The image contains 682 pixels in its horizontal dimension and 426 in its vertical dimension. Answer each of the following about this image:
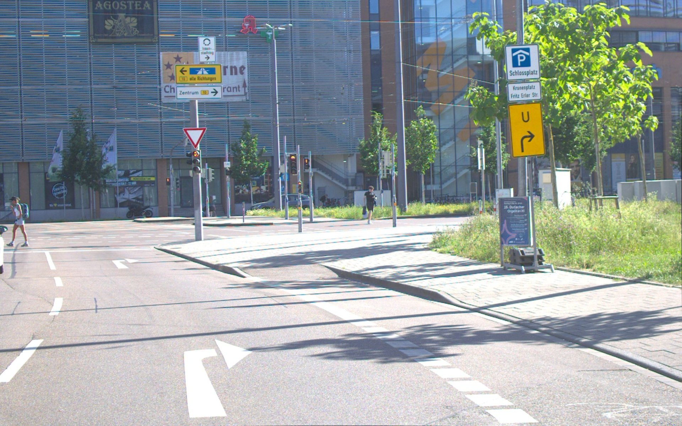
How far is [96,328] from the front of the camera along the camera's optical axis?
1441cm

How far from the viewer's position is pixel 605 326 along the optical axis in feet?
44.3

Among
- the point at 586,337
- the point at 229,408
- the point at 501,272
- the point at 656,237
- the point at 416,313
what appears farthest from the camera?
the point at 656,237

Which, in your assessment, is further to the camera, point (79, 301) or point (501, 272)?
point (501, 272)

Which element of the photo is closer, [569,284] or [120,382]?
[120,382]

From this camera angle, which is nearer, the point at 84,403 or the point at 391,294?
the point at 84,403

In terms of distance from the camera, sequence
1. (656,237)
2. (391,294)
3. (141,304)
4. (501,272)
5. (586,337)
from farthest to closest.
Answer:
(656,237), (501,272), (391,294), (141,304), (586,337)

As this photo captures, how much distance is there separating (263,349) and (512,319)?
3.83 m

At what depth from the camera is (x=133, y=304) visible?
58.5 feet

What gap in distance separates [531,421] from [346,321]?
6.93m

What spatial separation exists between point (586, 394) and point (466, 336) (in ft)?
13.5

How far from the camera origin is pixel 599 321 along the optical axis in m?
13.9

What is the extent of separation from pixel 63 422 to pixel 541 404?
3342mm

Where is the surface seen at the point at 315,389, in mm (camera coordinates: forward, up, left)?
(9568, -1416, 184)

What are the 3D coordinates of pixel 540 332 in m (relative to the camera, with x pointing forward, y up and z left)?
(13.51, -1.36, -2.24)

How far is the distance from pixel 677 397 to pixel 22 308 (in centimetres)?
1065

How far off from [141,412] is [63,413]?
546mm

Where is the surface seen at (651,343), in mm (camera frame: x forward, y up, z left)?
(11804, -1299, -3031)

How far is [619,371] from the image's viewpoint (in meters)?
10.4

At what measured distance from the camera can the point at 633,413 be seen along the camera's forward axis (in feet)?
27.3

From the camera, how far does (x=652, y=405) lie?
874 cm

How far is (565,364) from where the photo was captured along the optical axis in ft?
35.3

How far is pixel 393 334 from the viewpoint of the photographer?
528 inches
